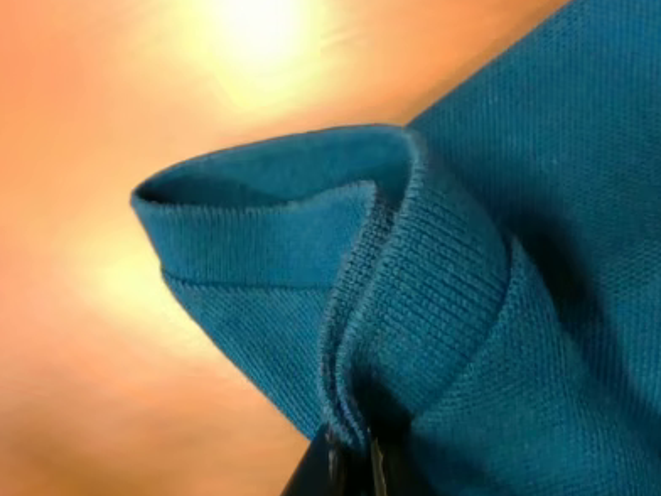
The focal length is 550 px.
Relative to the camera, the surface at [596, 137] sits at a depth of 10.1 centimeters.
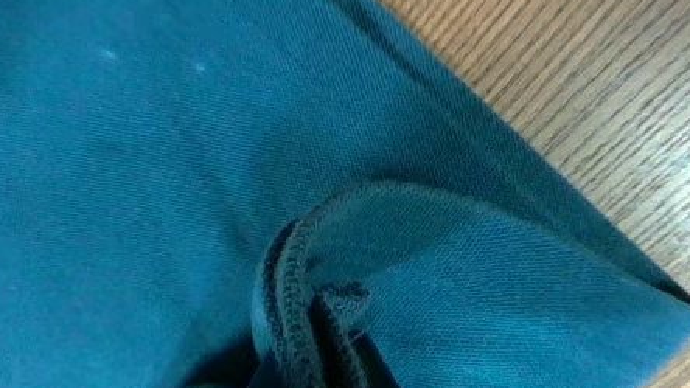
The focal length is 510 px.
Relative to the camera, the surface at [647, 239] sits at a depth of 14.5 centimeters.
